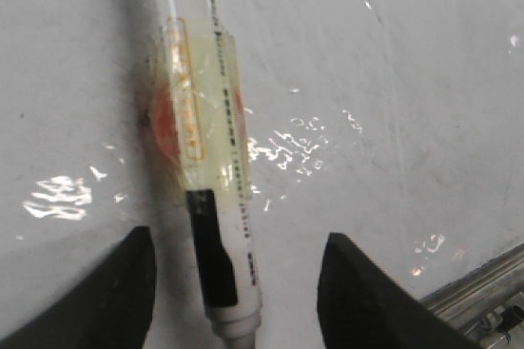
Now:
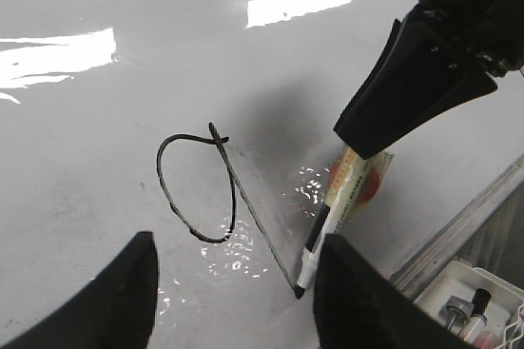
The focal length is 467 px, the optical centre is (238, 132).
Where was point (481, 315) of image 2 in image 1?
[506, 333]
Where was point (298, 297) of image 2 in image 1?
hidden
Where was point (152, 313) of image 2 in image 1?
on the gripper
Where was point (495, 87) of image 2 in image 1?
moved
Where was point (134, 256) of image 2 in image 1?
on the gripper
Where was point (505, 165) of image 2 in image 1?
out of view
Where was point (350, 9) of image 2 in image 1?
out of view
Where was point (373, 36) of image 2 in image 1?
out of view
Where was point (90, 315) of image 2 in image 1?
on the gripper
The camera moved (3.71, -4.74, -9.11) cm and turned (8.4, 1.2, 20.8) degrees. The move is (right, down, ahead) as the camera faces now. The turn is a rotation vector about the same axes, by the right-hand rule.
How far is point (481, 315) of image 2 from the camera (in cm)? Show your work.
Same point in image 1: (506, 333)
Lens distortion: small
Without the rotation = (506, 333) rotated by (-8.4, -1.2, -20.8) degrees = (578, 299)
Shift in x = 578 − 481 = 97 px
Pixels from centre = 578 − 238 = 340 px
Depth = (focal length × move right − pixels from centre × move ahead) / shift = (467 × 3.71 − 340 × (-9.11)) / 97 = (1732.57 − (-3097.4)) / 97 = 4829.97 / 97 = 49.8 cm
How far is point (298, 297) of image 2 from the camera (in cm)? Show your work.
Same point in image 1: hidden, so can't triangulate
Depth by eye ≈ 26.6 cm
